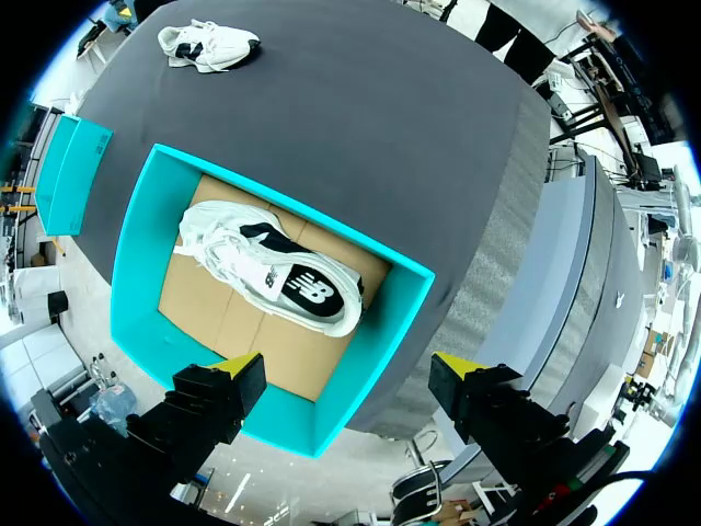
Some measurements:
I need to know: is the surface at (301, 355) over 20 cm from the camera?
A. No
B. Yes
Answer: B. Yes
Say whether the surface at (264, 346) is located less than 20 cm from the camera that shot this.
A. Yes
B. No
Answer: B. No
How much distance separates the camera from the surface at (445, 296)?
A. 70.1 cm
B. 10.6 cm
C. 37.4 cm
D. 19.9 cm
Answer: C. 37.4 cm
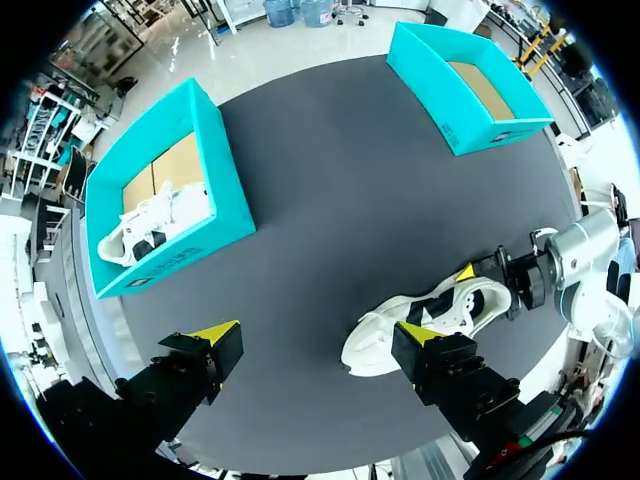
I need to know: is the surface at (314, 404) over 15 cm from the camera?
A. No
B. Yes
Answer: B. Yes
Say whether the surface at (245, 191) is located less than 66 cm from the camera that shot this.
A. Yes
B. No
Answer: A. Yes
How much distance separates the camera from the surface at (182, 178)?
A. 62.1 cm
B. 36.8 cm
Answer: B. 36.8 cm
